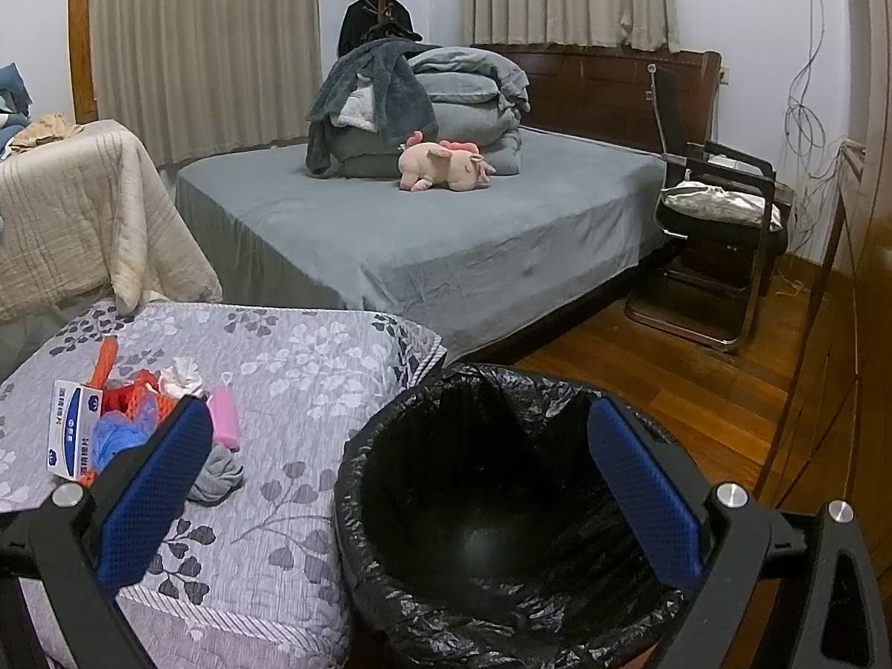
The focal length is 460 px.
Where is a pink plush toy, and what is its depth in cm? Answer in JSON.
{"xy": [425, 164], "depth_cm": 144.1}
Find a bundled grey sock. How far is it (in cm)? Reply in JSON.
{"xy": [222, 473], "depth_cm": 36.8}
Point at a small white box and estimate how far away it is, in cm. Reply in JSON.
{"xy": [74, 402], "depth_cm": 36.5}
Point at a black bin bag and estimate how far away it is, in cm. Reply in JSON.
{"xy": [495, 560], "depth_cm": 43.2}
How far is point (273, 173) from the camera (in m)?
1.832
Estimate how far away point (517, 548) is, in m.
0.434
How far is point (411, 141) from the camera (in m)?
1.503
